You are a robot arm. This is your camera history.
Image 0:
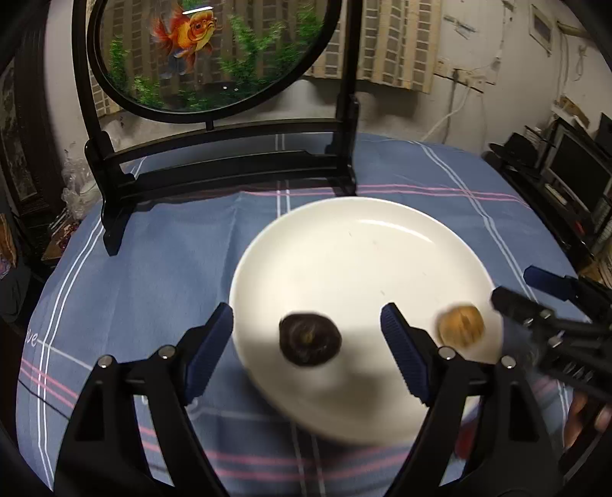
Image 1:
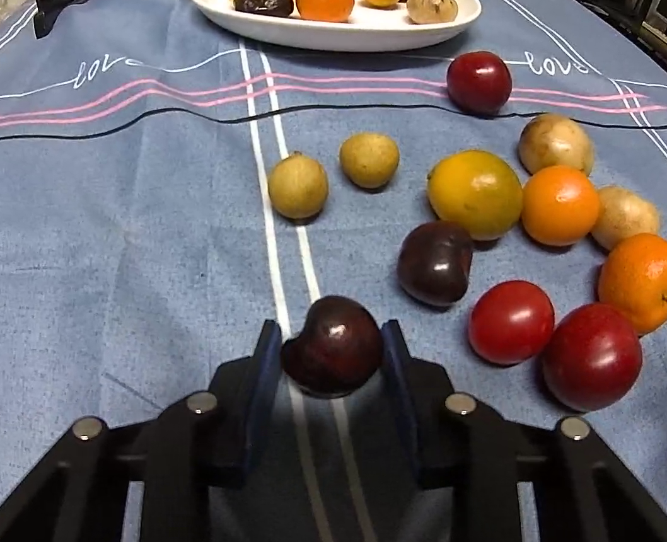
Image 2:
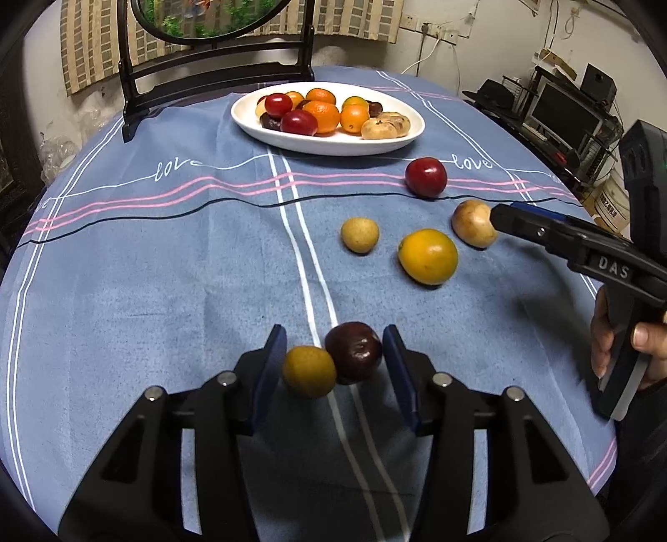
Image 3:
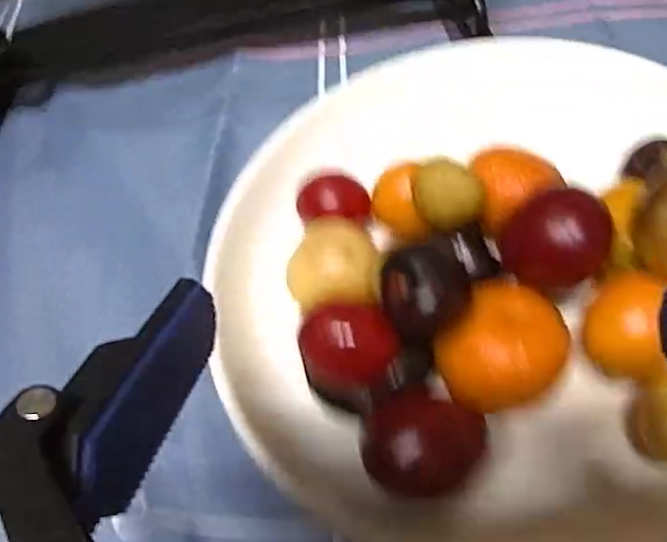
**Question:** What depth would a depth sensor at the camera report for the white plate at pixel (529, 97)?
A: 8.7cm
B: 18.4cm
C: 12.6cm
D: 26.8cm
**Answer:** D: 26.8cm

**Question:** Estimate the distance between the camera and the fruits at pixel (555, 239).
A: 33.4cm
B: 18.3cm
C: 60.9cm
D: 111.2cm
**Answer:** B: 18.3cm

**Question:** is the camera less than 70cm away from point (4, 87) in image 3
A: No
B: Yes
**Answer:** B: Yes

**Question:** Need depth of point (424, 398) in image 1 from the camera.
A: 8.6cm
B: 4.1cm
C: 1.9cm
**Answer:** A: 8.6cm

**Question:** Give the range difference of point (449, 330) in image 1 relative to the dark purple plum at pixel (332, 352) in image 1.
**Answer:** 2.8cm

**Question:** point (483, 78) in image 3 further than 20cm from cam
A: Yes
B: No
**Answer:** A: Yes

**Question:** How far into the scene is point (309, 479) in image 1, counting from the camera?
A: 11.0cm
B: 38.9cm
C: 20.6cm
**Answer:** A: 11.0cm

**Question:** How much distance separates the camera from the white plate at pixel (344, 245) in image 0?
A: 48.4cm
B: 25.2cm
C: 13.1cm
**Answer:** B: 25.2cm

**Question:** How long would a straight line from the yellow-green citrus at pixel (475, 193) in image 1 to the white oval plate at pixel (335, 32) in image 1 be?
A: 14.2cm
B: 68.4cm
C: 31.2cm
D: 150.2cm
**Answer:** A: 14.2cm

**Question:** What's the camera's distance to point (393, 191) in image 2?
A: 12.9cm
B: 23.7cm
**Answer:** B: 23.7cm

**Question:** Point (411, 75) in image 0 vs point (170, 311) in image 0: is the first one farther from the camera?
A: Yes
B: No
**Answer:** A: Yes

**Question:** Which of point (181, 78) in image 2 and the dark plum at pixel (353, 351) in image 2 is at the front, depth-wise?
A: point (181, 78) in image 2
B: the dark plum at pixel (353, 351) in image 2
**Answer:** B: the dark plum at pixel (353, 351) in image 2

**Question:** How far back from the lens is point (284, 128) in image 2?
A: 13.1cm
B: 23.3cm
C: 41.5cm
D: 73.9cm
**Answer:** B: 23.3cm

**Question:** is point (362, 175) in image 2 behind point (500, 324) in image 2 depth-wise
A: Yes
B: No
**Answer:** A: Yes

